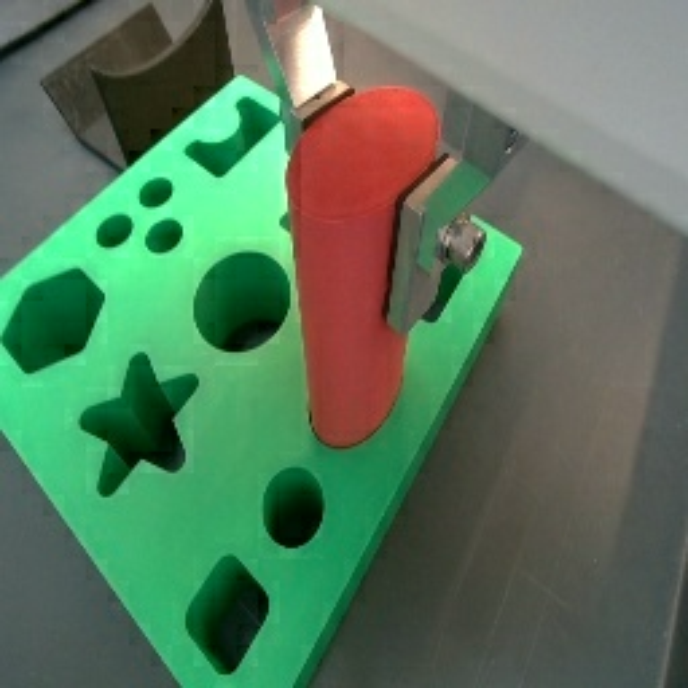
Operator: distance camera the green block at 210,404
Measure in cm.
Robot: 20.0
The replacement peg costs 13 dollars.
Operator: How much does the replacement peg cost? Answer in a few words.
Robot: 13 dollars
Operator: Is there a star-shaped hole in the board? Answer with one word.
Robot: Yes
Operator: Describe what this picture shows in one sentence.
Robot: A metal gripper holds a red peg at a green board with holes of various shapes, on a grey surface.
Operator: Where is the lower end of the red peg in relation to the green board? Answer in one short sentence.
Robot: The lower end of the red peg is at one of the holes in the green board.
